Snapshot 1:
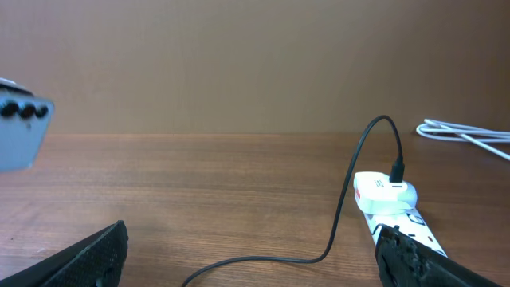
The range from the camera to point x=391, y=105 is 0.593 metres.
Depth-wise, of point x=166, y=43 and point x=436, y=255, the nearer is point x=436, y=255.
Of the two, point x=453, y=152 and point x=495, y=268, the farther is point x=453, y=152.
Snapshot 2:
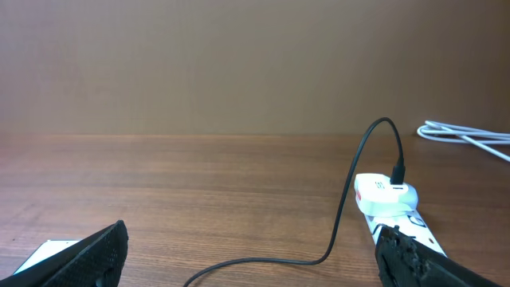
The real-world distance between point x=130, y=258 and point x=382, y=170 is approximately 0.435 metres.
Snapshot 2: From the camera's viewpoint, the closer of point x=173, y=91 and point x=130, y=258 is point x=130, y=258.
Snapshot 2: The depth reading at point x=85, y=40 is 0.587 metres.
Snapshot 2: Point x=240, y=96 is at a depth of 0.613 metres.
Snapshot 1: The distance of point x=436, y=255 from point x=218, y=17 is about 0.569 metres.
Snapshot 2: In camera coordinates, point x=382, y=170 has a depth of 0.478 metres.
